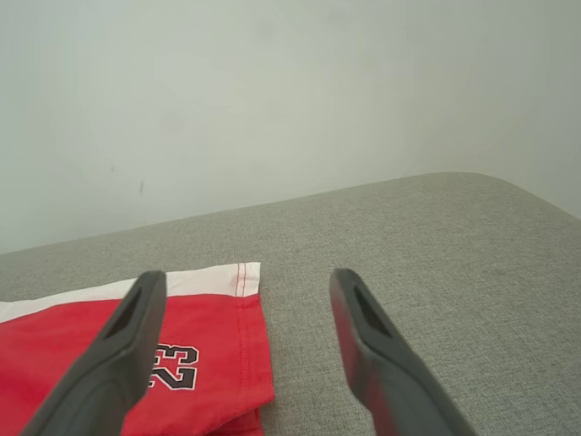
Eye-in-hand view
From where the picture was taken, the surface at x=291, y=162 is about 638 mm away.
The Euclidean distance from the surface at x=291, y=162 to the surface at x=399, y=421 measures 583 mm.
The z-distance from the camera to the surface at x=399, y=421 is 68 mm.
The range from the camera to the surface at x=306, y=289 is 309 mm.
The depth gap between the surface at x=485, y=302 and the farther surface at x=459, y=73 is 341 mm.
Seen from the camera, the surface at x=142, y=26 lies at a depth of 533 mm.
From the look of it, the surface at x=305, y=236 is 387 mm from the camera.
